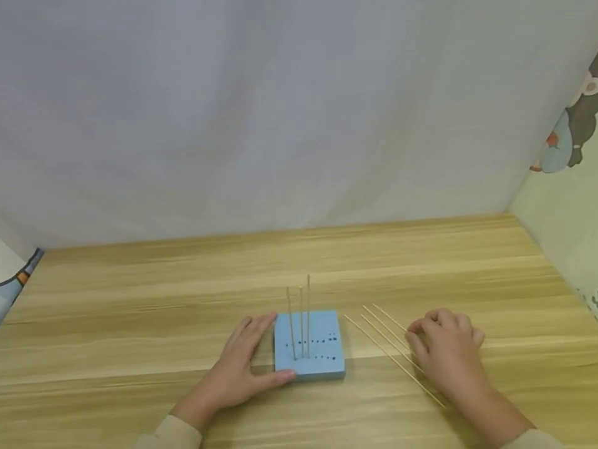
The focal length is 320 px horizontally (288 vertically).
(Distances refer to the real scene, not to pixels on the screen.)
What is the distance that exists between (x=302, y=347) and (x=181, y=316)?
231 millimetres

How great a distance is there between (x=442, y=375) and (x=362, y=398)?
117mm

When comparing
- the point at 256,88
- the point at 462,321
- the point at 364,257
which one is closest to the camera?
the point at 462,321

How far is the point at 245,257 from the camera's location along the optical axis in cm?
63.8

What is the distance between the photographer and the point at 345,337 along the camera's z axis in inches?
20.47

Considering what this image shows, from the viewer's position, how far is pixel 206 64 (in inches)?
20.02

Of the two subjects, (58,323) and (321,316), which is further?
(58,323)

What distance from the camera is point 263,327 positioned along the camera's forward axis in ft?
1.583

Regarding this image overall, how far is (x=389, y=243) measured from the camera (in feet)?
2.073

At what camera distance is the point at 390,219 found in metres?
0.672

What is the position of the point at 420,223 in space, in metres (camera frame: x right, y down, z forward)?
(0.253, -0.002, 0.666)

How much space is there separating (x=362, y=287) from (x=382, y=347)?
0.115 m

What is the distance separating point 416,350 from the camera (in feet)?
1.580

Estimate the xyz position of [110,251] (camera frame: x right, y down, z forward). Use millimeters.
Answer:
(-403, 65, 668)

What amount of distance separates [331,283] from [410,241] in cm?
18.9

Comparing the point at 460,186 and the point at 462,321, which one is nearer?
the point at 462,321

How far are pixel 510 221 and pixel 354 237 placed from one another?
325 mm

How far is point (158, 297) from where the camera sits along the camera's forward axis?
585 mm

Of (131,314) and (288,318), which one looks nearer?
(288,318)

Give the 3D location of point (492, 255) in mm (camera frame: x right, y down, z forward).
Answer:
(362, 65, 603)

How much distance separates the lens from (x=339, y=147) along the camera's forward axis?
22.32 inches

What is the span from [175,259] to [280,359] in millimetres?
327

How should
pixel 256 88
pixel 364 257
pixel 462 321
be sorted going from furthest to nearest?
1. pixel 364 257
2. pixel 256 88
3. pixel 462 321
